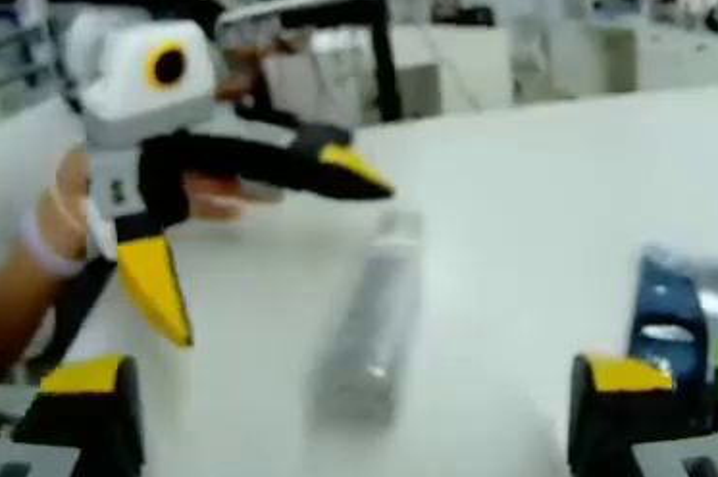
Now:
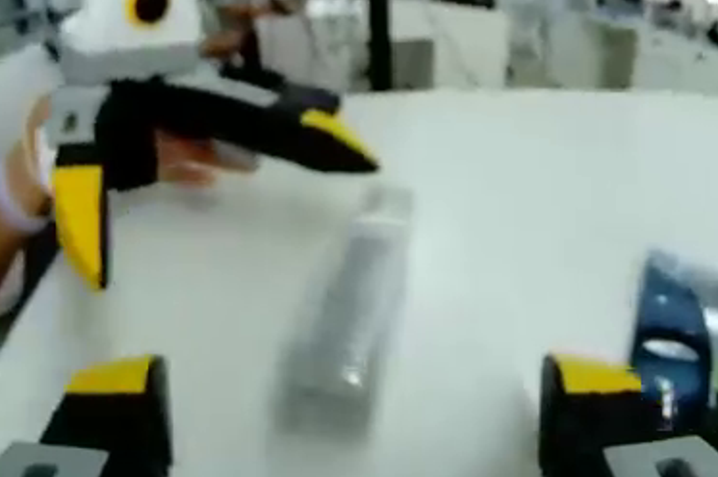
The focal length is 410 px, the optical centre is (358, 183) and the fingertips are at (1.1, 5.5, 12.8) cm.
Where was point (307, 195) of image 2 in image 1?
[327, 223]
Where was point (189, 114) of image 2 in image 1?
[214, 157]
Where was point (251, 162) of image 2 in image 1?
[275, 195]
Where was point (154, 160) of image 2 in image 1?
[185, 200]
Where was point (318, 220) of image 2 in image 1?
[339, 245]
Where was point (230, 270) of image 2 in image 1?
[261, 295]
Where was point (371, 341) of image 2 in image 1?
[391, 349]
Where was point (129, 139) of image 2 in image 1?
[162, 187]
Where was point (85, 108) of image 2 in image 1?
[127, 175]
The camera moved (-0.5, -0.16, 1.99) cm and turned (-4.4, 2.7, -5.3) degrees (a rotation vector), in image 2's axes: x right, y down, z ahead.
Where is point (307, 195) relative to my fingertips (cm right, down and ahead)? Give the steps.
In image 1: (327, 223)
Lens distortion: small
Corrected for the turn = (327, 223) rotated by (4.4, -2.7, 5.3) degrees = (306, 188)
Disparity in y = 188 − 195 = -7 px, too small to triangulate
Depth ≈ 26.1 cm
Right of the camera = (x − centre x) × depth / focal length = (307 − 358) × 26.1 / 410 = -3.2 cm
Down from the camera = (y − centre y) × depth / focal length = (195 − 183) × 26.1 / 410 = 0.8 cm
Offset = (right, down, depth) − fingertips = (-3.2, 0.8, 26.1) − (1.1, 5.5, 12.8) = (-4.3, -4.7, 13.3) cm
Between the fingers? no
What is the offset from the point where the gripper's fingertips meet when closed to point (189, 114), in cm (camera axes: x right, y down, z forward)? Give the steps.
In image 1: (214, 157)
Lens distortion: small
Corrected for the turn = (214, 157) rotated by (4.4, -2.7, 5.3) degrees = (195, 110)
Disparity in x = 195 − 189 = 6 px, too small to triangulate
Depth ≈ 21.0 cm
Right of the camera ≈ -9.3 cm
Down from the camera ≈ -3.8 cm
Offset = (right, down, depth) − fingertips = (-9.3, -3.8, 21.0) − (1.1, 5.5, 12.8) = (-10.4, -9.3, 8.2) cm
Between the fingers? no
